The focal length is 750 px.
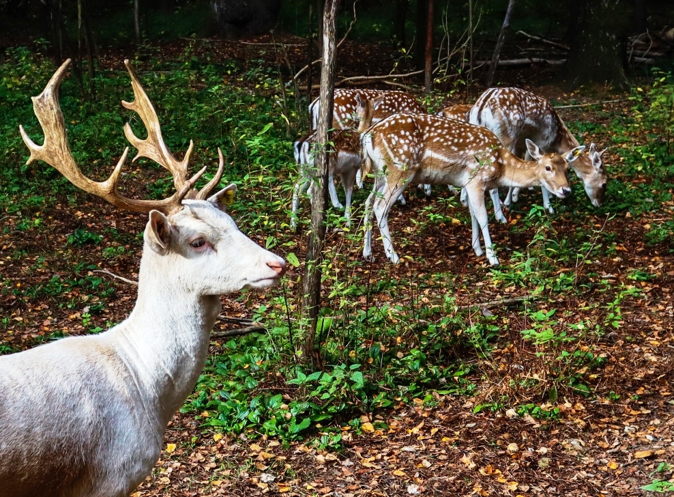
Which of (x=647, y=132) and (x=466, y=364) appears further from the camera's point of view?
(x=647, y=132)

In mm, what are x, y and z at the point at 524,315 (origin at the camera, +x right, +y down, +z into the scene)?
(1438, 514, 5770)

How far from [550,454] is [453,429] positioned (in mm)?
648

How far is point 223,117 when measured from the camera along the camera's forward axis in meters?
11.6

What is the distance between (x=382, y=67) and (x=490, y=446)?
14.0 metres

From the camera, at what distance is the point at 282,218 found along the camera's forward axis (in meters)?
8.70

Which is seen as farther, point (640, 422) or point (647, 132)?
point (647, 132)

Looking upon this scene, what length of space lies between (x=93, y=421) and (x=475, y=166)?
19.9 ft

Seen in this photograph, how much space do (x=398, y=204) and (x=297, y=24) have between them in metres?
13.0

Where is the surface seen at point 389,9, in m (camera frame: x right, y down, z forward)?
(1.60, -7.33, 23.15)

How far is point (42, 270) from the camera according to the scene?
755 centimetres

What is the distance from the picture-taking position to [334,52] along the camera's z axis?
5188mm

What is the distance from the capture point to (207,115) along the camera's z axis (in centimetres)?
1156

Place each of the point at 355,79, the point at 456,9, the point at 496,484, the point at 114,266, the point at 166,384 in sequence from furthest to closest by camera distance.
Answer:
1. the point at 456,9
2. the point at 355,79
3. the point at 114,266
4. the point at 496,484
5. the point at 166,384

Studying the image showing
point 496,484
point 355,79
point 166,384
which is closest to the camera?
point 166,384

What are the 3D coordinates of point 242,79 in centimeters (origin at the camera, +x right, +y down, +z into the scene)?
(-190, -339, 1509)

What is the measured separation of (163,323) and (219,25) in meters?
18.4

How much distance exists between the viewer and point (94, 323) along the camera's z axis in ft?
21.6

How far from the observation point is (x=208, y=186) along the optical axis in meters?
3.73

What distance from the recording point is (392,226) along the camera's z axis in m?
8.99

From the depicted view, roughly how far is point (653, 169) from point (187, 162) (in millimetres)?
7929

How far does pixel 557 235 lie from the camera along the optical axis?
8.00m

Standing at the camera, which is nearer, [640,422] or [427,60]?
[640,422]
